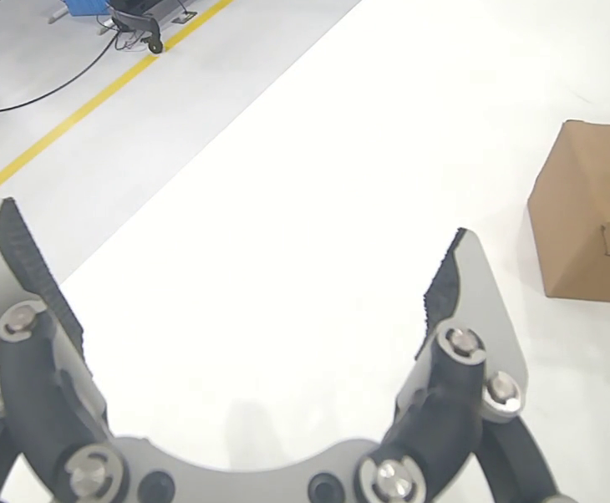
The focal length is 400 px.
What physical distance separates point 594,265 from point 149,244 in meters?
0.317

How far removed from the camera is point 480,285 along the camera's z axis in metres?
0.106

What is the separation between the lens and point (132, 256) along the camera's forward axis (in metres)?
0.340

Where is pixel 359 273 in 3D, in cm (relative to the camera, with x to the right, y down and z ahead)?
(4.0, 1.6, 30.8)

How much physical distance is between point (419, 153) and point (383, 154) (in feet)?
0.100

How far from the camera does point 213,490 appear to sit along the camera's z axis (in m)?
0.060

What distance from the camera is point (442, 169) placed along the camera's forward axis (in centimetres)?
35.7

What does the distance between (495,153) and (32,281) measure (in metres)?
0.367

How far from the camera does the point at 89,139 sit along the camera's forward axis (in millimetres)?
1526

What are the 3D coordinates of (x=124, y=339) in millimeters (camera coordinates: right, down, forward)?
(-136, 68, 295)

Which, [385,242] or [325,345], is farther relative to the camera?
[385,242]

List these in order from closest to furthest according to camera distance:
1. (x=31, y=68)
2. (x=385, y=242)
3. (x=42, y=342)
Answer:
(x=42, y=342)
(x=385, y=242)
(x=31, y=68)

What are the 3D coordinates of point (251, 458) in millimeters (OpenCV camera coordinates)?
(-31, 122, 243)

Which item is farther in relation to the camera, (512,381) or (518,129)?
(518,129)

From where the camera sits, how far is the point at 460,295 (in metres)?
0.102

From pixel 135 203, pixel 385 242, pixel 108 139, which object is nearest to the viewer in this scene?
pixel 385 242

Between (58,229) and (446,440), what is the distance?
1.460 meters

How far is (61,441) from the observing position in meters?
0.063

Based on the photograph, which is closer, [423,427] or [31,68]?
[423,427]

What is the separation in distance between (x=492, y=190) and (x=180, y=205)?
0.270 metres

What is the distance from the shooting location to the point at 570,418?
0.243m

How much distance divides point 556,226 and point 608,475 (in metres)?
0.139

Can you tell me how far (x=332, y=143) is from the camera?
0.391 metres
